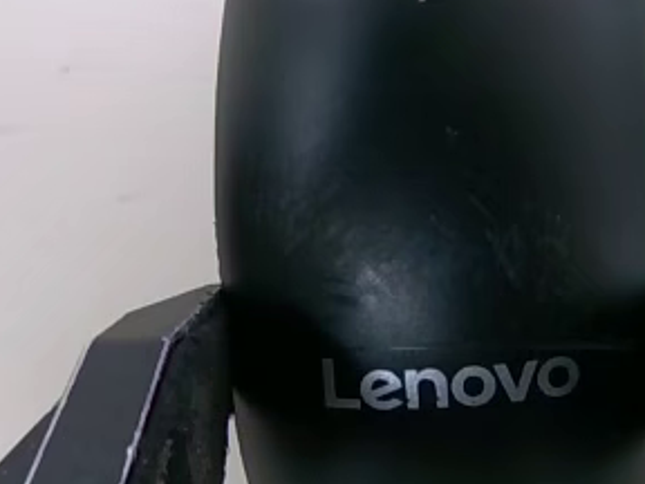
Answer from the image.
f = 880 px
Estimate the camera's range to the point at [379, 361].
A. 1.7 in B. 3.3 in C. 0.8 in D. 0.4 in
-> B
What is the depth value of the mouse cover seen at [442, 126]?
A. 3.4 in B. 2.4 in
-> A
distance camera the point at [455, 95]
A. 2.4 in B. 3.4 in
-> B
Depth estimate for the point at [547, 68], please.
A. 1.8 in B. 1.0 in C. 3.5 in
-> C
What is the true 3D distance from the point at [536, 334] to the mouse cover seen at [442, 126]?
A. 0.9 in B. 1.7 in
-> A
